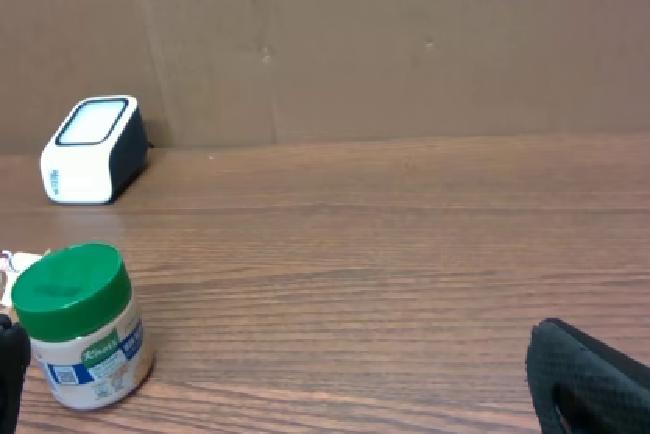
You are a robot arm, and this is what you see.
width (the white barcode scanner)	11 centimeters
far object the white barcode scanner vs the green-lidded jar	the white barcode scanner
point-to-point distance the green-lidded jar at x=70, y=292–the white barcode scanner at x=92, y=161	29 centimeters
